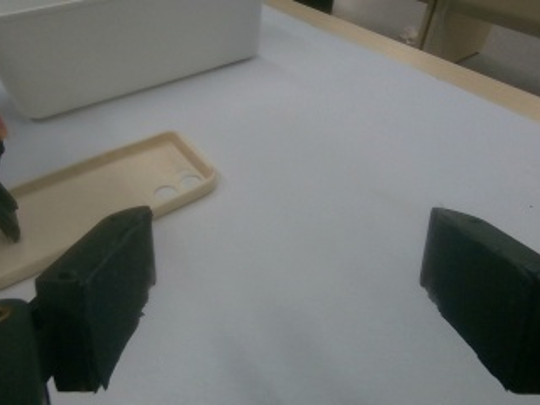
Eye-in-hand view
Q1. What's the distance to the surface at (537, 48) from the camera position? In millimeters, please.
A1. Around 2138 millimetres.

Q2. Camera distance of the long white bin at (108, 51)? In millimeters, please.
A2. Around 327 millimetres.

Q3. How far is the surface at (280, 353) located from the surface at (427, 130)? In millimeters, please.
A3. Around 246 millimetres.

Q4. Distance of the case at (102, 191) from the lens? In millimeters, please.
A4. Around 271 millimetres.

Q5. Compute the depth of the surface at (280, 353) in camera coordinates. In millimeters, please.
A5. Around 193 millimetres.

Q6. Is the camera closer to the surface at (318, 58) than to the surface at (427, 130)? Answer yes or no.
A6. No.

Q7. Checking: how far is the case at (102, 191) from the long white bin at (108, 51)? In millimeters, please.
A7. Around 142 millimetres.

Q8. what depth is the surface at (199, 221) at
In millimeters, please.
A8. Around 253 millimetres.

